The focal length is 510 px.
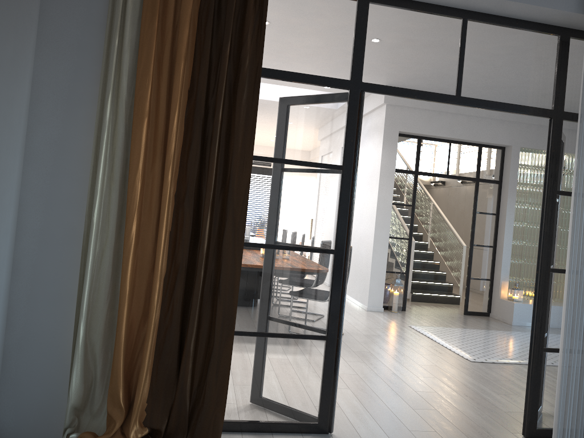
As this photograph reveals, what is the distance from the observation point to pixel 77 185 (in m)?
2.61

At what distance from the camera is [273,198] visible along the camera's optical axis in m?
3.01

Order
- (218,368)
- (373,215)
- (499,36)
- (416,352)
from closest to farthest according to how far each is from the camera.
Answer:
1. (218,368)
2. (499,36)
3. (416,352)
4. (373,215)

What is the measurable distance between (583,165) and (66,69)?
300 centimetres

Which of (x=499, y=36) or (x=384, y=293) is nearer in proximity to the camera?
(x=499, y=36)

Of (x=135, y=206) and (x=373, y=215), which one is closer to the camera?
(x=135, y=206)

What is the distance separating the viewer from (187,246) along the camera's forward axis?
259 cm

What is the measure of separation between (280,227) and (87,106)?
49.1 inches

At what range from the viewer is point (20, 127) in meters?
2.49

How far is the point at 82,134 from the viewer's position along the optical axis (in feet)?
8.58

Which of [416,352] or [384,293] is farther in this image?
[384,293]

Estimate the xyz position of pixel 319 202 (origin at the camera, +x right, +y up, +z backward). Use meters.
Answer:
(0.16, 0.02, -3.06)

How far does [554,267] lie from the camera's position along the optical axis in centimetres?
333

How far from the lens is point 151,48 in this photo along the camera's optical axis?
8.50 ft

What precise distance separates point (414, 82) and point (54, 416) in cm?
277

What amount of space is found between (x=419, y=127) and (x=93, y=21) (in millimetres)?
5790

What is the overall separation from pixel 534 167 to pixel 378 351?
4.64 meters

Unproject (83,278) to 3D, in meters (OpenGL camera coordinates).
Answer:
(-1.06, -0.37, -2.57)

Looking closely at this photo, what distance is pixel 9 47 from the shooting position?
2265 mm

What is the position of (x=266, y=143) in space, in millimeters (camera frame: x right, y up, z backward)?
(-154, 370, -3002)

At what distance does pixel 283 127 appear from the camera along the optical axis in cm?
302

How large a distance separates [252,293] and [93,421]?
105 centimetres

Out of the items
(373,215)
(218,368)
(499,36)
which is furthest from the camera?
(373,215)
